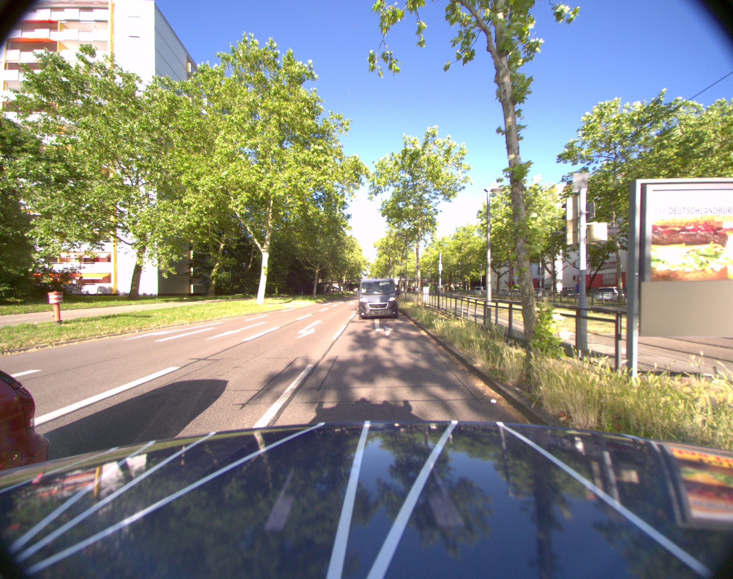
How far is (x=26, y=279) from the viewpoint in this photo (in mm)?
14533

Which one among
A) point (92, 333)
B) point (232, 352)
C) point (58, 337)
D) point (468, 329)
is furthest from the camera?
point (92, 333)

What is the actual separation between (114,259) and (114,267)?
1.02m

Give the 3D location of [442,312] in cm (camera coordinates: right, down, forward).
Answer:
(380, 102, 1303)

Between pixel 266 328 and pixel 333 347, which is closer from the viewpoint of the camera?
pixel 333 347

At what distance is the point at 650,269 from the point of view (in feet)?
10.3

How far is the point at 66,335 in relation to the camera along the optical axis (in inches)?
354

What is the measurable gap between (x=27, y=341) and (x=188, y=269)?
1519 inches

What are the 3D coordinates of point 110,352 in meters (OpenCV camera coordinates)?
(-7.81, 1.82, 7.82)

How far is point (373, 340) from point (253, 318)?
10904 mm

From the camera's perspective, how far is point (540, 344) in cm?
400

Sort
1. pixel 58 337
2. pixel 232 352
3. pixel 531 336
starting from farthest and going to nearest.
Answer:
pixel 58 337
pixel 232 352
pixel 531 336

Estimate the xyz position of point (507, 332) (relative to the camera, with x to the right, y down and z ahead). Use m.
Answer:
(3.49, 1.01, 6.46)

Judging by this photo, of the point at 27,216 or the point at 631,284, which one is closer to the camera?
the point at 631,284

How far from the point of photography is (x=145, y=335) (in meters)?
10.5

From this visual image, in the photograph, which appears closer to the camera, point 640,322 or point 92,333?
point 640,322

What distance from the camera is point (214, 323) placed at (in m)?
14.4

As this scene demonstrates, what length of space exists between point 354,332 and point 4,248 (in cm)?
1885

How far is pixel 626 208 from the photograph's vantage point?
57.2 feet

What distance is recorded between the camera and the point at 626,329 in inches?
133

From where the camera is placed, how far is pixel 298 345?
8.18 m

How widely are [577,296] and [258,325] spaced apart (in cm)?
1281

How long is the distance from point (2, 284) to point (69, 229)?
434cm
